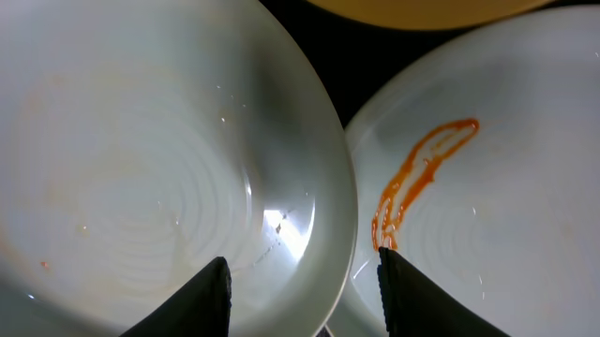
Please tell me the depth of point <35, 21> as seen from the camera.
Approx. 4.5 inches.
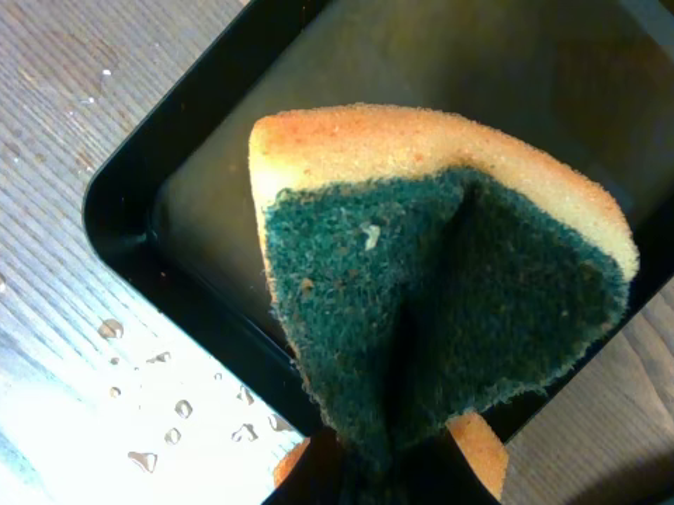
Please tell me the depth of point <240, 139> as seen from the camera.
Approx. 8.2 inches.
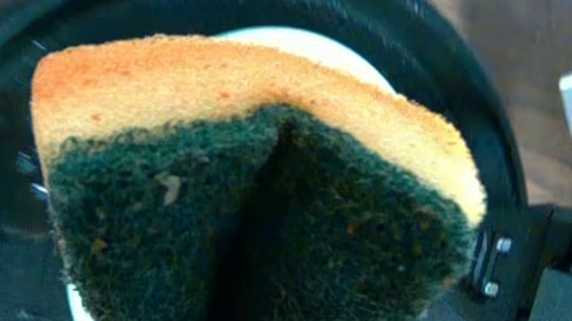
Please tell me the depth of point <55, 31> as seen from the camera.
Approx. 7.6 inches.
